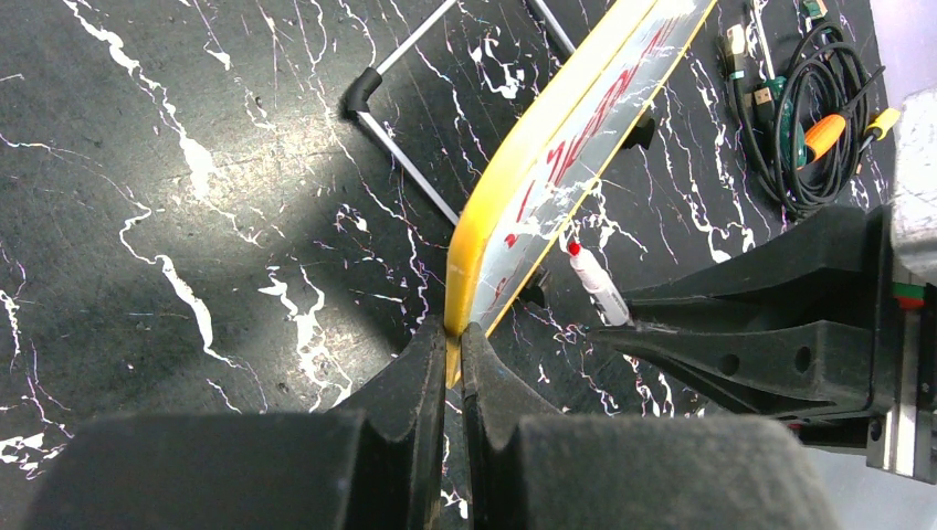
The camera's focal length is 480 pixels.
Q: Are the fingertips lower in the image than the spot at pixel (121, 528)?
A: No.
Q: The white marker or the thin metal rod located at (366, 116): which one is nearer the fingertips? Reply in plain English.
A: Looks like the white marker.
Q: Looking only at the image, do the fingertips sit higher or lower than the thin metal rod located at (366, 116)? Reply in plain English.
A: The fingertips are lower in the image.
